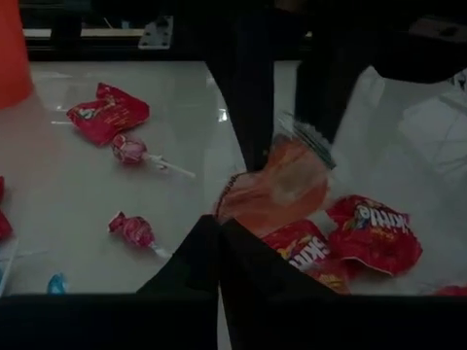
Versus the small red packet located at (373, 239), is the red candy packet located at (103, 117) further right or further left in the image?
left

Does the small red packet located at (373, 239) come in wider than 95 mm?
no

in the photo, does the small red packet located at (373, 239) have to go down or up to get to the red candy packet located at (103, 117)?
up

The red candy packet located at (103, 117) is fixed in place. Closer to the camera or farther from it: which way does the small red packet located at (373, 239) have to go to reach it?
farther

